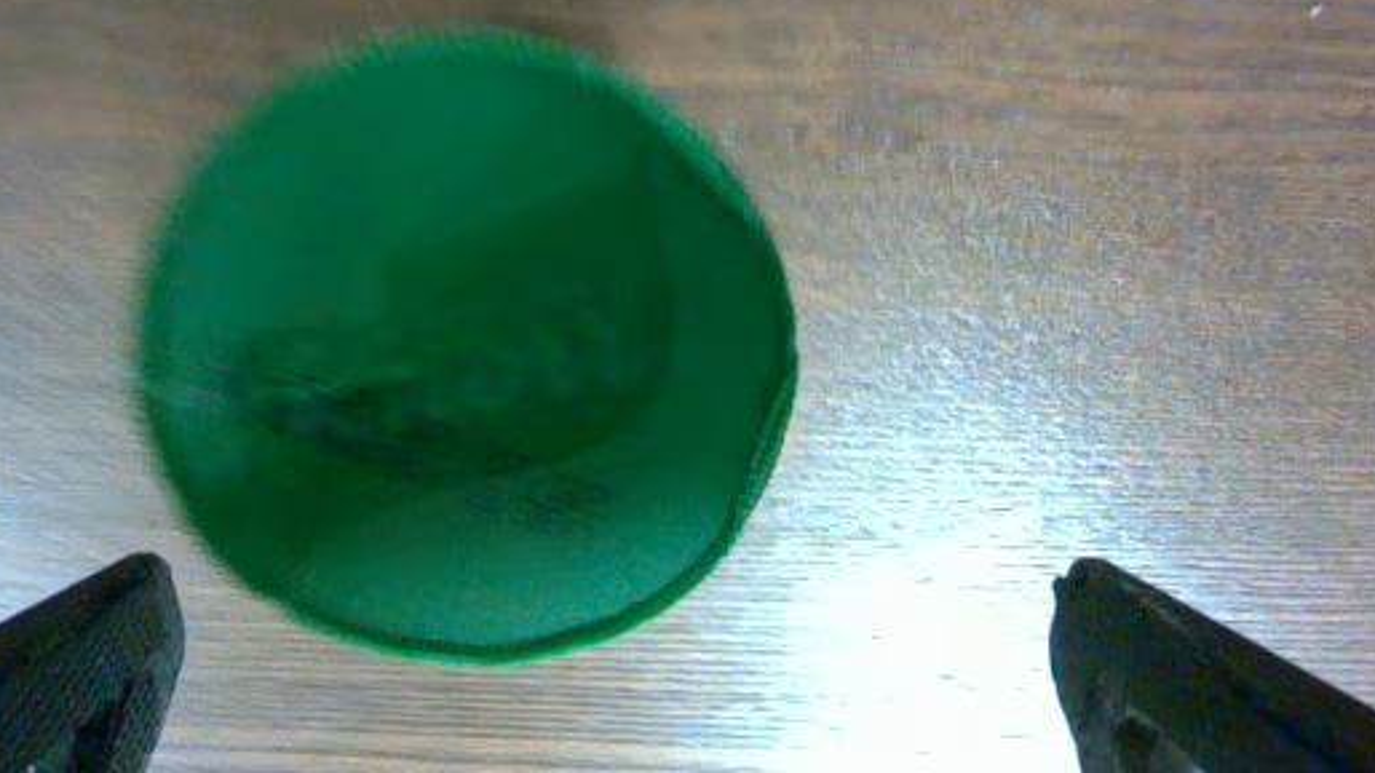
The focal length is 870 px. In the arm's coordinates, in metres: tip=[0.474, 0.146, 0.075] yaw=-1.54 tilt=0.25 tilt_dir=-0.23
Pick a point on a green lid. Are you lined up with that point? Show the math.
Green lid: at (469, 359)
Going straight down, the gripper lands at: (605, 605)
Offset right in the image: about -0.014 m
Offset up in the image: about 0.027 m
Image right, in the arm's axes = (cos(yaw), sin(yaw)) = (cos(-1.54), sin(-1.54)) = (0.031, -1.000)
Image up, in the arm's axes = (-sin(yaw), cos(yaw)) = (1.000, 0.031)
Move = offset right * image right + offset up * image up = -0.014 * (0.031, -1.000) + 0.027 * (1.000, 0.031) = (0.027, 0.015) m
Target = tip + move = (0.474, 0.146) + (0.027, 0.015) = (0.501, 0.161) m
Distance to move = sqrt(0.027^2 + 0.015^2) = 0.031 m
Lined up (within 0.02 m)? 0.031 >= 0.02, so no
